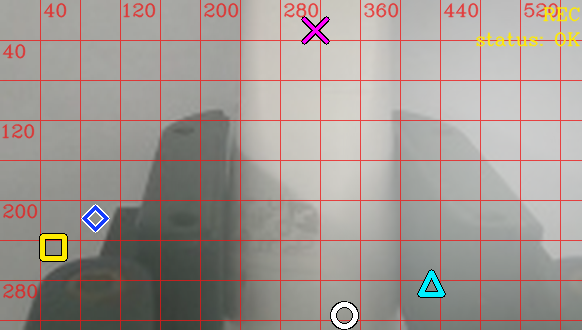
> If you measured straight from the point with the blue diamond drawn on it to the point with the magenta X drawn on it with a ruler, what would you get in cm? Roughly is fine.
5
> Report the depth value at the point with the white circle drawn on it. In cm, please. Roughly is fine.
8
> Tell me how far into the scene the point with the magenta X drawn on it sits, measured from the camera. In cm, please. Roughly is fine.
8
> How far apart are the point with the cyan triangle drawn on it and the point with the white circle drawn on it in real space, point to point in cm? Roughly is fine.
1
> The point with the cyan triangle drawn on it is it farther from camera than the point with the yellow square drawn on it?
No
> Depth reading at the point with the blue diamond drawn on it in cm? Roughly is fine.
11
